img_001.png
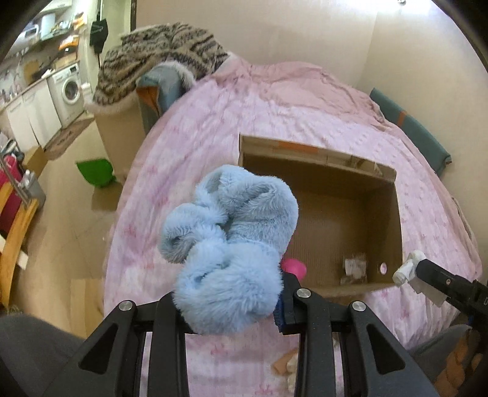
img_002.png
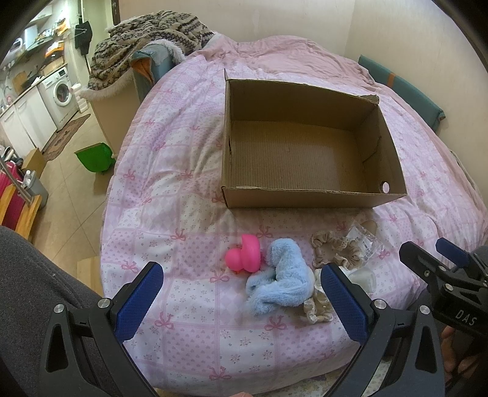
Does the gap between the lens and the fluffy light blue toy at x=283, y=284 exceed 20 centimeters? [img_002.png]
no
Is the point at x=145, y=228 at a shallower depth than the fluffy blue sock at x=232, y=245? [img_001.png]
no
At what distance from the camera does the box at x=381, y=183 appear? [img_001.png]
about 27 centimeters
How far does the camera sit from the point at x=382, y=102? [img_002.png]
about 68 centimeters
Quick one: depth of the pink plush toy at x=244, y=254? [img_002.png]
about 22 centimeters
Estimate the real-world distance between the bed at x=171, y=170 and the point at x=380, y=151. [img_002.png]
about 39 centimeters
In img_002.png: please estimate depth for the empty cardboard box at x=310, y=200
about 24 centimeters
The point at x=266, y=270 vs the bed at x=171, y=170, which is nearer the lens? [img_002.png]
the point at x=266, y=270
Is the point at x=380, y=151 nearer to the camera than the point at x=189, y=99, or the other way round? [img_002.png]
the point at x=380, y=151
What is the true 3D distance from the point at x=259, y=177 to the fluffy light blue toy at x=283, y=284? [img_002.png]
about 19 centimeters
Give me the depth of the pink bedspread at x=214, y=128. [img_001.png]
about 51 centimeters
